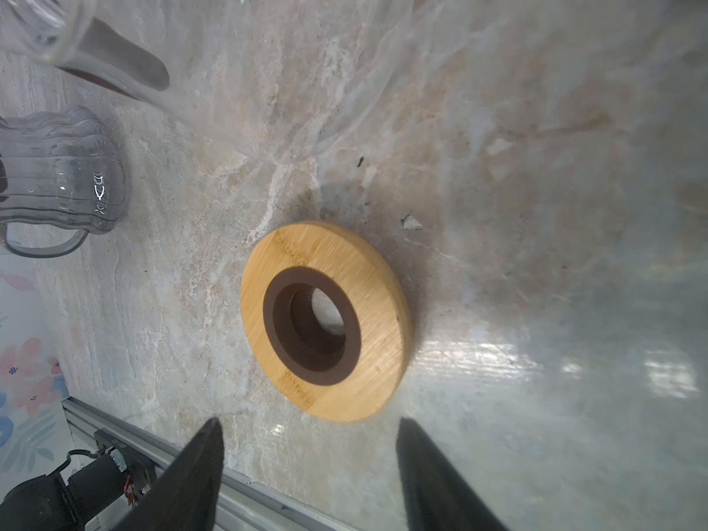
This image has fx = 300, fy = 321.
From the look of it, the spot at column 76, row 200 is 219 millimeters from the camera.
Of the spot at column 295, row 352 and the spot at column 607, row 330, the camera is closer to the spot at column 607, row 330.
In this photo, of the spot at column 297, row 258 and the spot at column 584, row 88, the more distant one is the spot at column 297, row 258.
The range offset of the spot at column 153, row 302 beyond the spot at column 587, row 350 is 149 millimeters.
